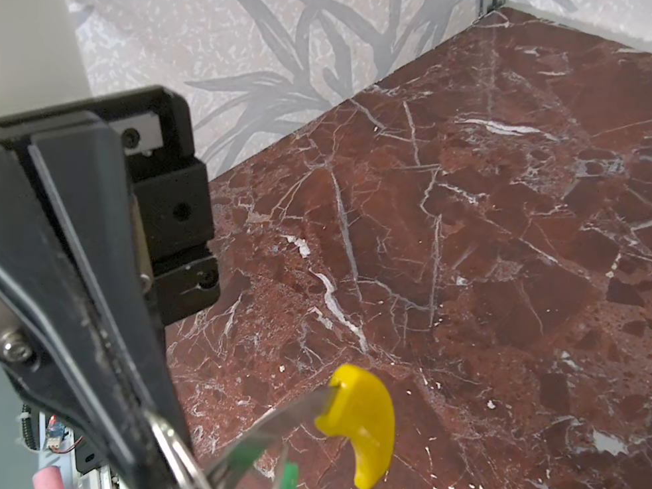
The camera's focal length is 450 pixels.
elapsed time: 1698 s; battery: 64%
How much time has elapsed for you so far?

1698 seconds have elapsed.

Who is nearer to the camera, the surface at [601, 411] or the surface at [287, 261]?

The surface at [601, 411].

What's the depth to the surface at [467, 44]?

74.7 centimetres.

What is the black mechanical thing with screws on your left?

Part of the gripper

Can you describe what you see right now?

I see a reddish-brown marble-patterned surface with pale veins, a black mechanical gripper part on the left, a curved yellow piece at the bottom, and a pale wall with a grey leafy pattern behind.

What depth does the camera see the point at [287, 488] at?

8.2 centimetres.

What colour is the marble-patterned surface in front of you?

It is reddish-brown with whitish and grey veins.

